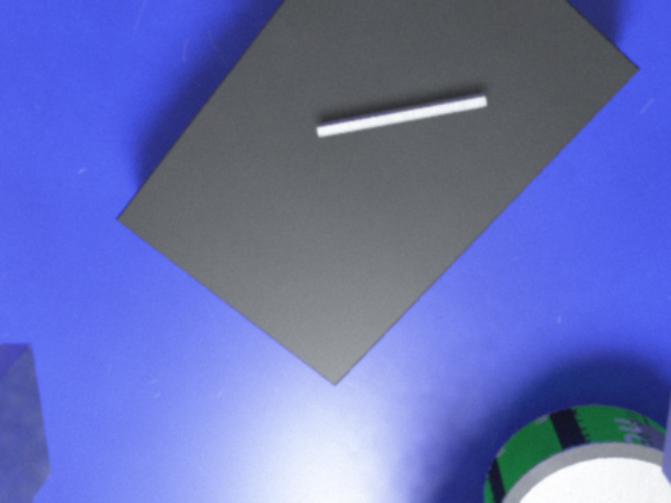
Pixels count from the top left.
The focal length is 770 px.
**Question:** Quick one: depth of the box at pixel (x=376, y=190) (mm)?
**Answer:** ~259 mm

**Question:** Taking depth into account, what's the distance between the spot at pixel (x=101, y=222) and the box at pixel (x=376, y=190) (mm)?
**Answer:** ~112 mm

**Question:** Please tell me the depth of the spot at pixel (x=422, y=23) as seen from the camera. Report lengths in mm.
**Answer:** ~240 mm

**Question:** please estimate depth for the spot at pixel (x=126, y=57)
Report lengths in mm.
**Answer:** ~275 mm

**Question:** does the spot at pixel (x=101, y=222) sit further than 130 mm away from the lens
**Answer:** Yes

**Question:** What's the range from the camera to the spot at pixel (x=150, y=136) (mm)?
**Answer:** ~284 mm

**Question:** Say the depth of the spot at pixel (x=492, y=200). Report lengths in mm.
**Answer:** ~259 mm

**Question:** The spot at pixel (x=76, y=334) is how far from the camera (mm)?
**Answer:** ~314 mm

